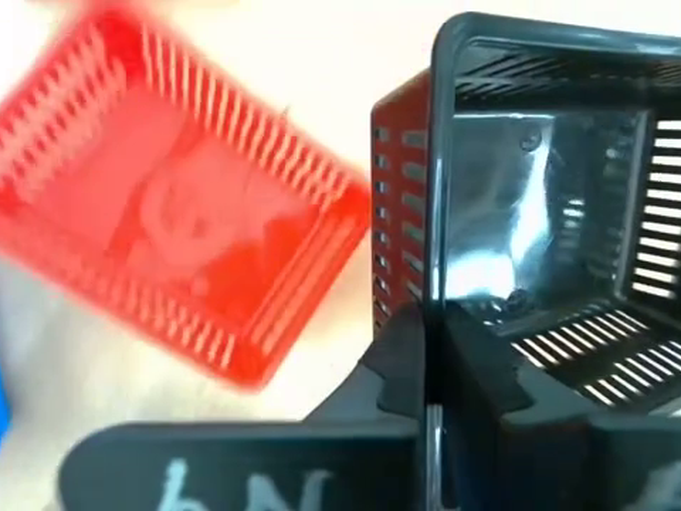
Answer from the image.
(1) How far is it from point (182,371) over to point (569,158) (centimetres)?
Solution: 22.2
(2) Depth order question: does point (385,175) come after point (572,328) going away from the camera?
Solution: No
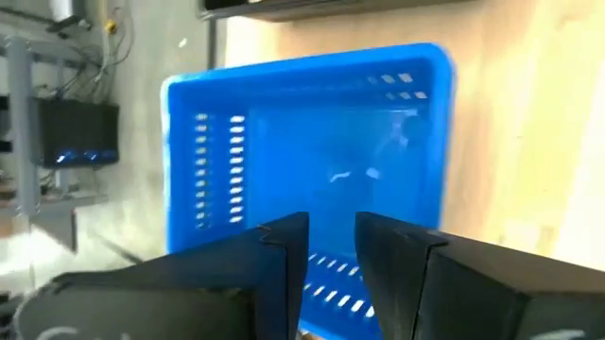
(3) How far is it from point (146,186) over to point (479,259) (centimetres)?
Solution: 203.8
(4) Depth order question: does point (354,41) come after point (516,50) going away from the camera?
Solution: Yes
